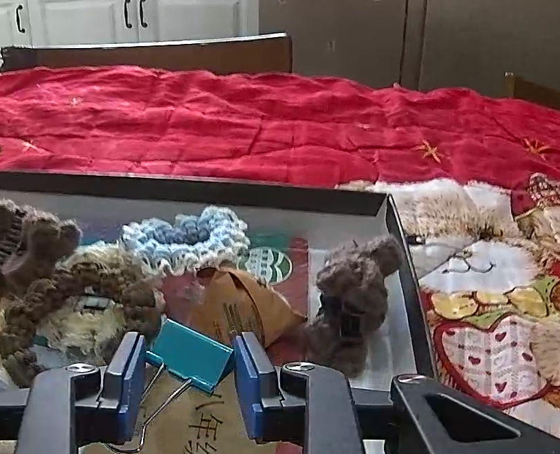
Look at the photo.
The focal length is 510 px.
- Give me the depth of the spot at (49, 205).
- 297 millimetres
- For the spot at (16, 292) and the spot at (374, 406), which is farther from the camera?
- The spot at (16, 292)
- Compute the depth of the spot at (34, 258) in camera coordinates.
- 225 millimetres
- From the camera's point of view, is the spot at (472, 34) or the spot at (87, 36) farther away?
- The spot at (87, 36)
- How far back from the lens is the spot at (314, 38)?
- 1322 millimetres
